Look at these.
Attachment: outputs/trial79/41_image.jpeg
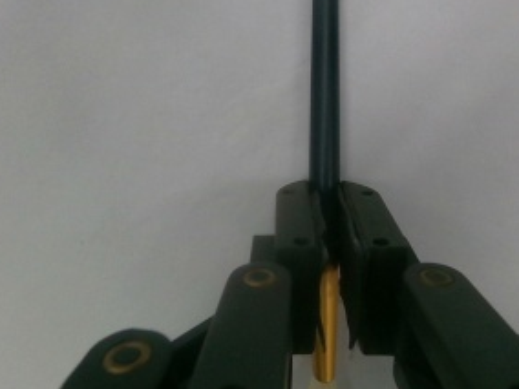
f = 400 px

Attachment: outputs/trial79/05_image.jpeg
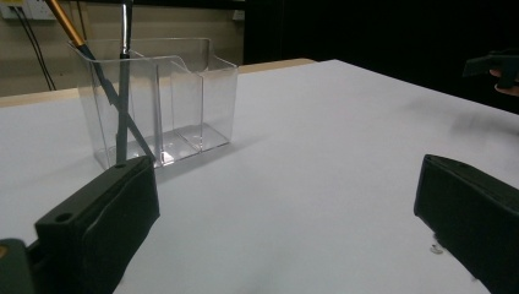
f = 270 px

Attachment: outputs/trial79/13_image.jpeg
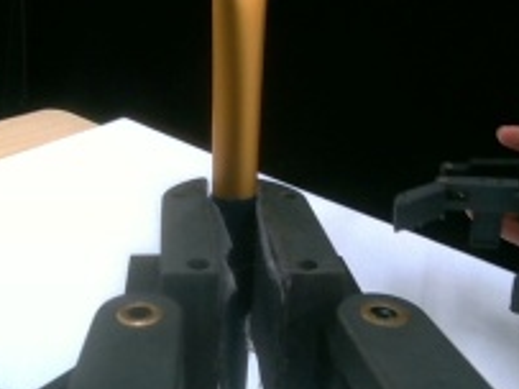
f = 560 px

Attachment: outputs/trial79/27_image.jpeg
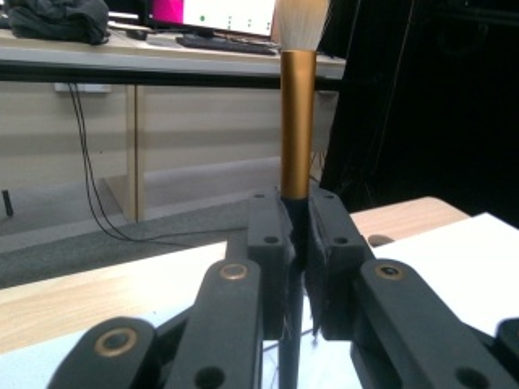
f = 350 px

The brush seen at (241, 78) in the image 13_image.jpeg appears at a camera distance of 94 millimetres.
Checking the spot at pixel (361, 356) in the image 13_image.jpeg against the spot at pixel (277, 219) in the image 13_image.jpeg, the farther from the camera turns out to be the spot at pixel (277, 219) in the image 13_image.jpeg.
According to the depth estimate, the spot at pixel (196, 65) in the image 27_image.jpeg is 1130 millimetres from the camera.
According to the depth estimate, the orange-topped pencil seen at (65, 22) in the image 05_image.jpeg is 192 millimetres from the camera.
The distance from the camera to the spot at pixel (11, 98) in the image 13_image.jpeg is 1436 millimetres.
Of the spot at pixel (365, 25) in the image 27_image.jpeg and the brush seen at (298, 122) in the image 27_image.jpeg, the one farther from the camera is the spot at pixel (365, 25) in the image 27_image.jpeg.
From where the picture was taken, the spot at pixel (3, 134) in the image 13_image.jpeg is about 559 millimetres away.
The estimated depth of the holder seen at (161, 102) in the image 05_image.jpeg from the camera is 215 millimetres.
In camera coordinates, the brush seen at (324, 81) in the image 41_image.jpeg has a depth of 103 millimetres.
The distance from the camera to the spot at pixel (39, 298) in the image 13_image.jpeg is 326 millimetres.
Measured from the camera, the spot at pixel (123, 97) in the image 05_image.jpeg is 192 millimetres away.
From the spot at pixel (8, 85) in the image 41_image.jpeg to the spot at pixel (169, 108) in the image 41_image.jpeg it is 45 millimetres.
